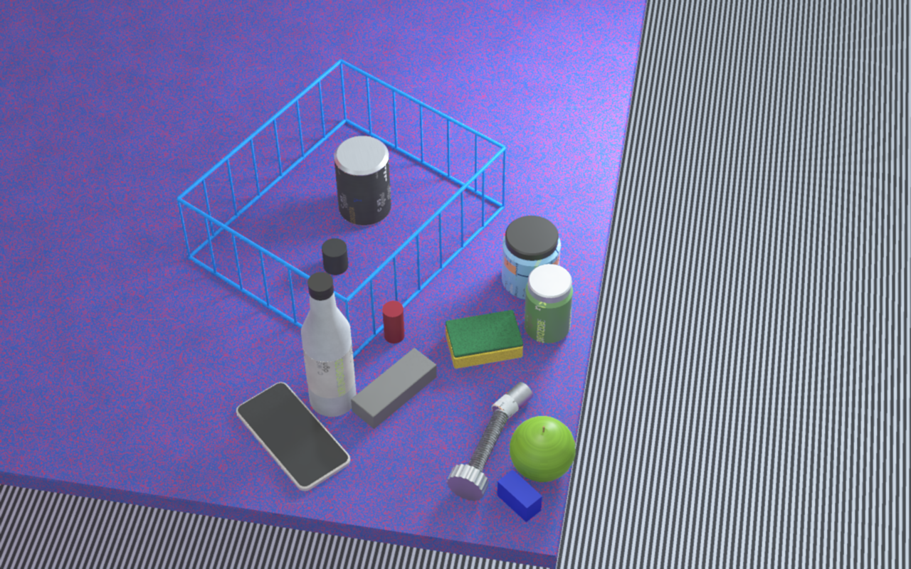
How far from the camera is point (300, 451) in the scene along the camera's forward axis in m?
2.05

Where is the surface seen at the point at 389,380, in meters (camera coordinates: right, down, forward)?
(-0.083, 0.121, 2.095)

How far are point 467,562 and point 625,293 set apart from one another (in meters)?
0.67

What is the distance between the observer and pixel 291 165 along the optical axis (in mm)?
2369

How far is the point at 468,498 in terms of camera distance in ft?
6.58

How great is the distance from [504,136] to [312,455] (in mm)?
616

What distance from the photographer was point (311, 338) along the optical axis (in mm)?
1984

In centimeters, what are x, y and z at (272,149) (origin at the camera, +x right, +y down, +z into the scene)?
(-26.6, -19.7, 239.8)

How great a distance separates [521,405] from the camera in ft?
6.84

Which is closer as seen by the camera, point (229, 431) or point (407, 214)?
point (229, 431)

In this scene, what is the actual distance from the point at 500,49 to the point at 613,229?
859 mm

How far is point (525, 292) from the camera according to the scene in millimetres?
2130

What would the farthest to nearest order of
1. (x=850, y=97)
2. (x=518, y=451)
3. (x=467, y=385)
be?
(x=850, y=97), (x=467, y=385), (x=518, y=451)

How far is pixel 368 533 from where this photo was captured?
78.59 inches

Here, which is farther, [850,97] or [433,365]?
[850,97]

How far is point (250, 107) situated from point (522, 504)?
0.81 metres

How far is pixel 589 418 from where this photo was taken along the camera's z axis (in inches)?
118.84
